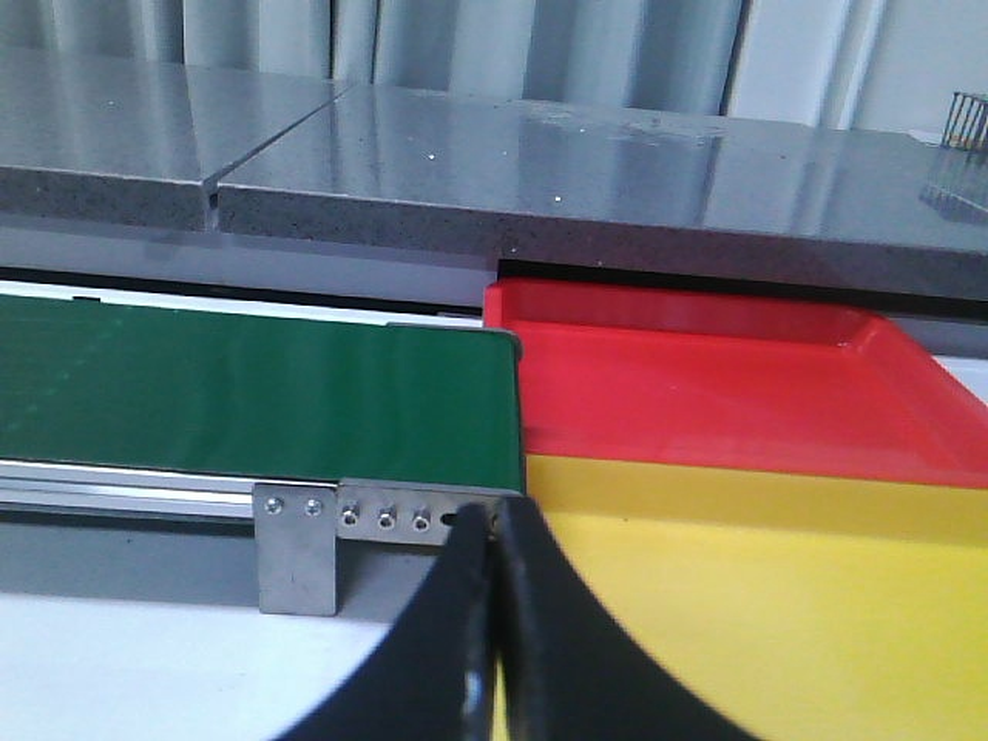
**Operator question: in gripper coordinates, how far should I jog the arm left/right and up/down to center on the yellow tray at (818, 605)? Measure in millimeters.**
It's 150 mm to the right and 167 mm down in the gripper's frame.

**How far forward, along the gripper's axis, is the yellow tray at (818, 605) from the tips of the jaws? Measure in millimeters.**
Roughly 199 mm ahead of the tips.

